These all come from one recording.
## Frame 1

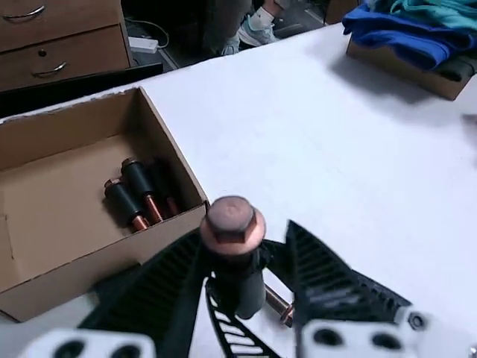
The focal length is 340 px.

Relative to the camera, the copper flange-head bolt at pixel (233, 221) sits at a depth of 10.4 cm.
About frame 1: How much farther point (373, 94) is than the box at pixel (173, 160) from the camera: 13.0 cm.
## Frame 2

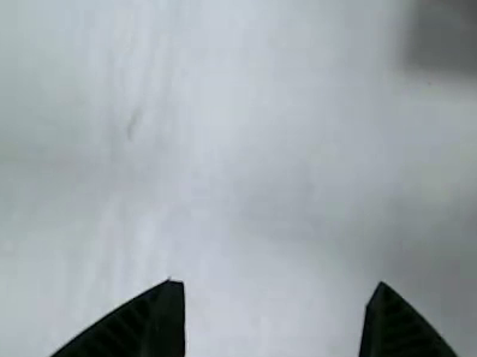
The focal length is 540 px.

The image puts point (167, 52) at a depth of 22.6 cm.
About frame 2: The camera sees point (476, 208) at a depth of 21.7 cm.
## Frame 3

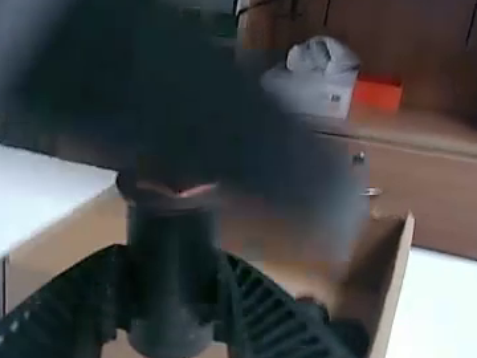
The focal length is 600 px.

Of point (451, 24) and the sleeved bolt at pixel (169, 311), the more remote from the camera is point (451, 24).
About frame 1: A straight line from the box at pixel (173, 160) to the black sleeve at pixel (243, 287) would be 18.1 cm long.
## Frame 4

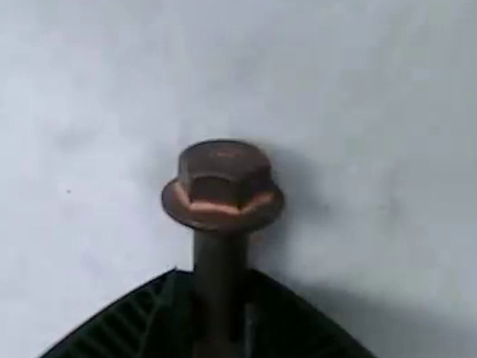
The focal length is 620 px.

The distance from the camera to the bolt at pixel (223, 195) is 10.5 cm.
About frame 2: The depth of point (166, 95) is 22.4 cm.
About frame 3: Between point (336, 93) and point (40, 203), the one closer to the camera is point (40, 203).
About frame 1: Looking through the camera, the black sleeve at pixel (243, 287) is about 12.5 cm away.
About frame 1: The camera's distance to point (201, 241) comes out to 11.1 cm.
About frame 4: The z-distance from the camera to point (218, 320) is 11.9 cm.
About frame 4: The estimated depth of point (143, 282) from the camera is 13.4 cm.
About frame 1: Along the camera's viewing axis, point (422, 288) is 26.7 cm out.
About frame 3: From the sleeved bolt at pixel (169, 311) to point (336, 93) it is 111.1 cm.
